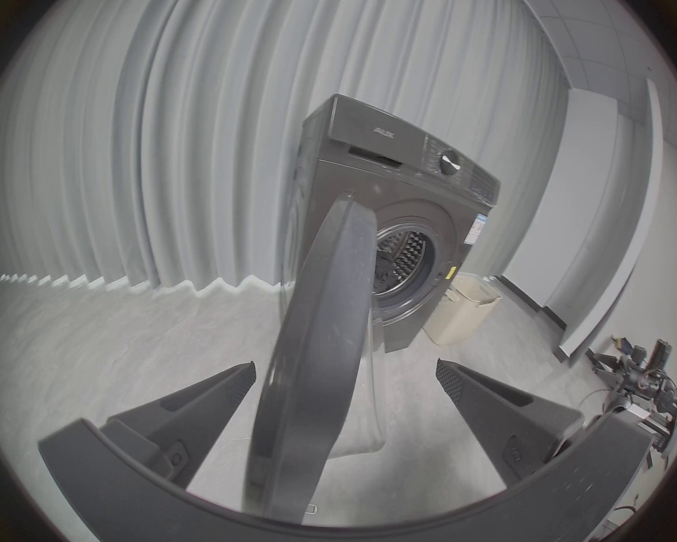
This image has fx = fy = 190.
Input: Please give distance of the point at <384, 323> from the point at <456, 428>. Answer in cm. Digits only.
Output: 56.5
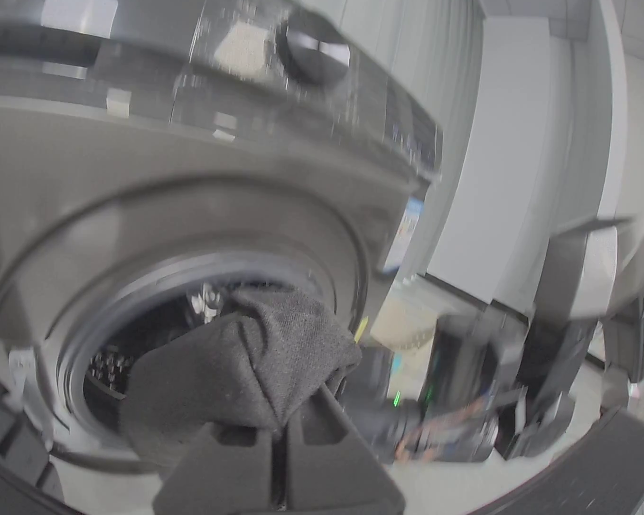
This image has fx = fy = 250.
Input: Please give distance of the point at <304, 99> from the point at <66, 264>. Answer in cm. Digits only.
Output: 19.5
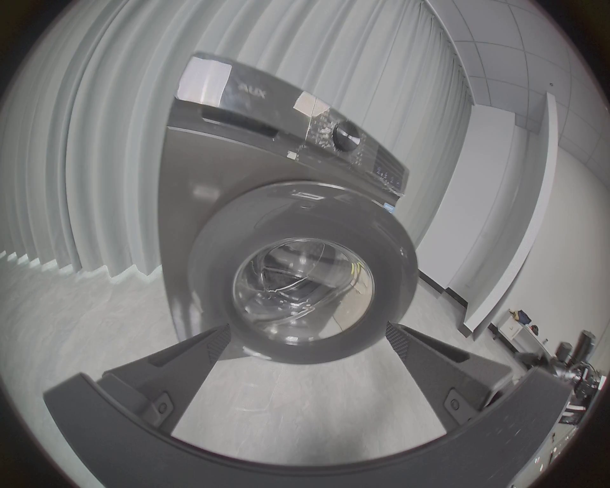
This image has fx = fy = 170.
Input: Please give distance of the point at <241, 120> from the point at <268, 160>. Answer in cm. Digits only.
Output: 7.9
